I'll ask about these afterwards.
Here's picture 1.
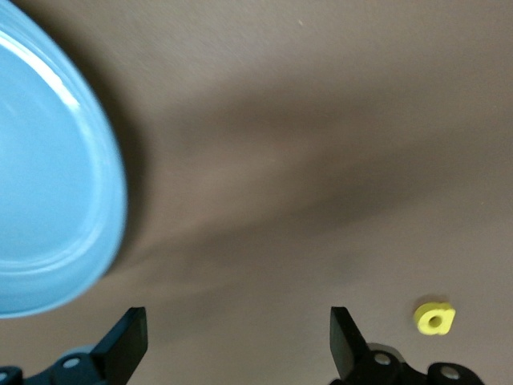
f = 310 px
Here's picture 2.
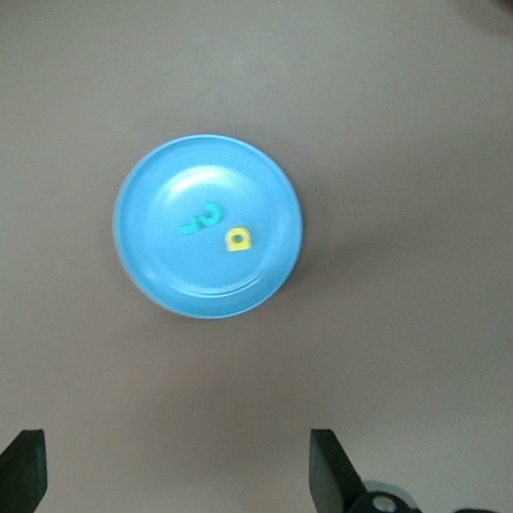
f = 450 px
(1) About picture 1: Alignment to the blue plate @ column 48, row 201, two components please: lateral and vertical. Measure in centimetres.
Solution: left: 11.8 cm and up: 5.7 cm
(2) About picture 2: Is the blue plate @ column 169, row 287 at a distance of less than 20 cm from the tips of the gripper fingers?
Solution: no
